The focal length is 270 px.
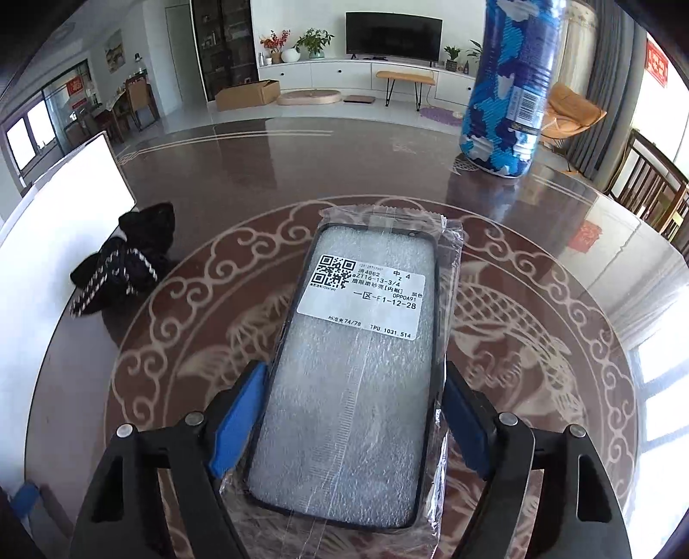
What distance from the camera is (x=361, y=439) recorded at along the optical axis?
0.088 metres

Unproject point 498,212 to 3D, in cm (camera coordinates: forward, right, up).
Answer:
(19.2, 12.7, 7.0)

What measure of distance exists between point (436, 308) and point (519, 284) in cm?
8.0

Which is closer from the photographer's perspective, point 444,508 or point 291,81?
point 444,508

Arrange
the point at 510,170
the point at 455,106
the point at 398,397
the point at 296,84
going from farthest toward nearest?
the point at 296,84, the point at 455,106, the point at 510,170, the point at 398,397

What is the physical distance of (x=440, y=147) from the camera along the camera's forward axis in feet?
0.854

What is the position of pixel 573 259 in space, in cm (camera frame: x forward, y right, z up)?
(16.5, 19.3, 3.0)

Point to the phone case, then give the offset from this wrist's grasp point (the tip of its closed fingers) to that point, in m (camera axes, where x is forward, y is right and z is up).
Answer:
(362, 379), offset (-0.028, 0.004, 0.003)

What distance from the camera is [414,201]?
193 millimetres

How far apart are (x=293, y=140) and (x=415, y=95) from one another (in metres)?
2.372

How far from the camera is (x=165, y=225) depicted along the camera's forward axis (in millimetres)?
134

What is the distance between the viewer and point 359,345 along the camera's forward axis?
0.357 feet

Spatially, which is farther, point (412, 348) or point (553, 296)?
point (553, 296)

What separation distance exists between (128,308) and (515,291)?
0.862 feet

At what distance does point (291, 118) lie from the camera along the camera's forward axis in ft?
1.054

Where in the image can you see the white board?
(65, 207)

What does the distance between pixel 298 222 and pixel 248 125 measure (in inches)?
10.60

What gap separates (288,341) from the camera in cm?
11.1

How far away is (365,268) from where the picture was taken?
0.131 metres
